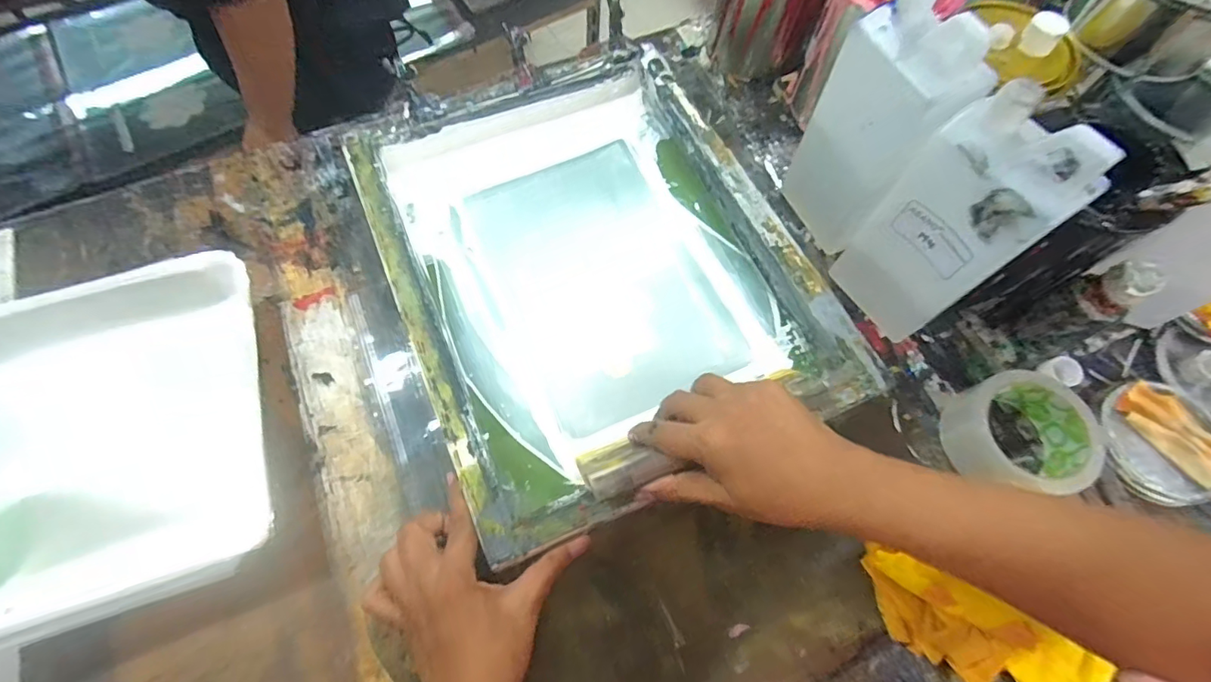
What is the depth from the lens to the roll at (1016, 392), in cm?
42.7
